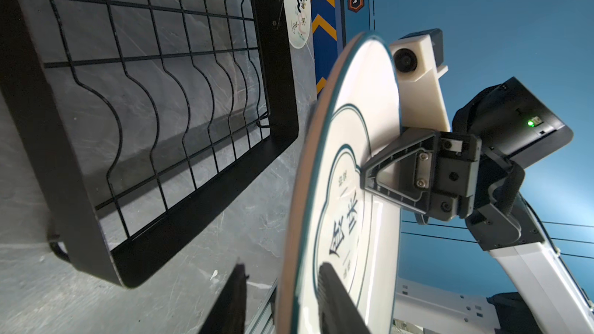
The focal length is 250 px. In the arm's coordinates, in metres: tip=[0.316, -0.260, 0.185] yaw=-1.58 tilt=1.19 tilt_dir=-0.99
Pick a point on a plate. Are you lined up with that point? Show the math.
Plate: at (345, 225)
Where the gripper would land if lowered vertically: (53, 227)
Error right in the picture ≈ 0.070 m
Error up in the picture ≈ 0.004 m
Picture right, in the arm's axes = (cos(yaw), sin(yaw)) = (cos(-1.58), sin(-1.58)) = (-0.009, -1.000)
Picture up, in the arm's axes = (-sin(yaw), cos(yaw)) = (1.000, -0.009)
Move = error right × picture right + error up × picture up = 0.070 × (-0.009, -1.000) + 0.004 × (1.000, -0.009) = (0.003, -0.070) m
Target = tip + move = (0.316, -0.260) + (0.003, -0.070) = (0.319, -0.330) m
Length of the move = √(0.003² + (-0.070)²) = 0.070 m
Lined up (within 0.02 m)? 0.070 ≥ 0.02, so no
